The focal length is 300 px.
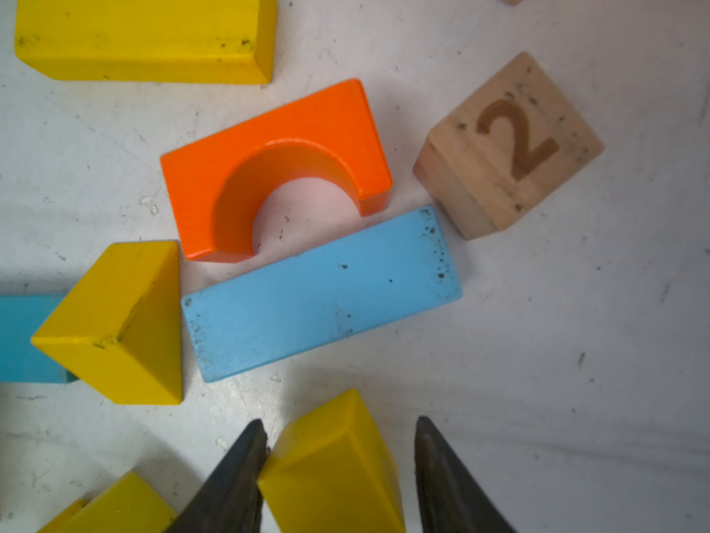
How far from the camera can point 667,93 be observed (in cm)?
10.4

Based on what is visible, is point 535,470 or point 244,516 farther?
point 535,470

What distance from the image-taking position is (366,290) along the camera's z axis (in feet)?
0.305

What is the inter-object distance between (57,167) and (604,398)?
217 mm

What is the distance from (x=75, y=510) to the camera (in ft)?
0.348

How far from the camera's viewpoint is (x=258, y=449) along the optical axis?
0.285 feet

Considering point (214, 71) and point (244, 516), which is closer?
point (244, 516)

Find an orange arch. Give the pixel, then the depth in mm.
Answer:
(278,172), 96 mm

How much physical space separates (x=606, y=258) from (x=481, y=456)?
0.075 meters

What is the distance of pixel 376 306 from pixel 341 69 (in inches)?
3.17

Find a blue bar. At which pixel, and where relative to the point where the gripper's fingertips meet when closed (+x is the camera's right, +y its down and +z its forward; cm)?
(322, 296), offset (-0.5, -4.2, -0.2)

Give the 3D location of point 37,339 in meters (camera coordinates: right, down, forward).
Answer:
(-0.095, 0.020, 0.083)

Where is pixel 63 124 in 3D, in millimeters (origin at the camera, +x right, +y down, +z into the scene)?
(-119, -54, 113)

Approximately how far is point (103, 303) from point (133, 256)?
0.065ft

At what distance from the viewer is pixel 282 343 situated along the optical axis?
94 mm

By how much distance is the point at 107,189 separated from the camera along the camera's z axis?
0.112 m

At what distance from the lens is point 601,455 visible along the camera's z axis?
10.4 centimetres

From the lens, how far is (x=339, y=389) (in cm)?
10.8
